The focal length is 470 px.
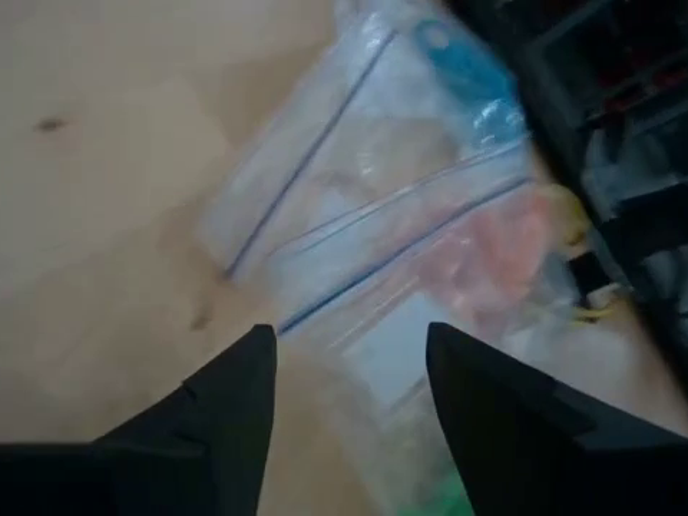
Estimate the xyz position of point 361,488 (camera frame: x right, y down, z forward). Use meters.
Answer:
(0.006, 0.078, 0.156)

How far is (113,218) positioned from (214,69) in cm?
8.2

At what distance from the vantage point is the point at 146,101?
0.498 ft

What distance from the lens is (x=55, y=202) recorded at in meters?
0.118

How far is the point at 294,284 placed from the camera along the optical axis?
16.8 centimetres

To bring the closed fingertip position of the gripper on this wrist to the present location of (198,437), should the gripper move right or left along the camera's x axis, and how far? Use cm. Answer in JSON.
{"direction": "left", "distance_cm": 2.1}

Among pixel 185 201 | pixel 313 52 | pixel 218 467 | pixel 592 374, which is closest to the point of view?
pixel 218 467

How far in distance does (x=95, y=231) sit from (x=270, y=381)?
68mm

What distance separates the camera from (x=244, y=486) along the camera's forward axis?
78 mm

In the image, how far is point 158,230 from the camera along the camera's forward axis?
137 mm

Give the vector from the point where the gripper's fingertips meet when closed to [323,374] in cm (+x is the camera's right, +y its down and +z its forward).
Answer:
(-1.0, 2.1, 5.3)

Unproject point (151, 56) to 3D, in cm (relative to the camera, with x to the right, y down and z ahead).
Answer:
(-6.9, -7.1, 16.0)

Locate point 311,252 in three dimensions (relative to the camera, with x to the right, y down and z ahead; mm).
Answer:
(-13, -2, 178)

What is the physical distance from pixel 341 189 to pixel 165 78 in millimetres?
83

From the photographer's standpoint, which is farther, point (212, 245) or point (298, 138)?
point (298, 138)

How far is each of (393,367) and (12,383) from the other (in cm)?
13.2

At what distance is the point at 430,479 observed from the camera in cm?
18.1

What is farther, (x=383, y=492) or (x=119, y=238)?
(x=383, y=492)

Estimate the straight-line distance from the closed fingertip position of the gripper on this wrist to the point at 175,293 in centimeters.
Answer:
5.9

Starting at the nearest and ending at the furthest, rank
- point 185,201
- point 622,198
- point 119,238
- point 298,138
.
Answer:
point 119,238 < point 185,201 < point 298,138 < point 622,198

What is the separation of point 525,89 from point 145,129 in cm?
40.5

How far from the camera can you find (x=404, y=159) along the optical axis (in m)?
0.249

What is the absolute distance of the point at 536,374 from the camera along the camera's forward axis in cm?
8.0

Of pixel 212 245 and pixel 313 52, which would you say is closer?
pixel 212 245

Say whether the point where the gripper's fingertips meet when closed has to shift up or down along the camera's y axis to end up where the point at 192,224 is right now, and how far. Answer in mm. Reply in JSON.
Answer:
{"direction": "up", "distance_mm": 31}

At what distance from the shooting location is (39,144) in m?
0.121

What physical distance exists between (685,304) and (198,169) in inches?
20.98
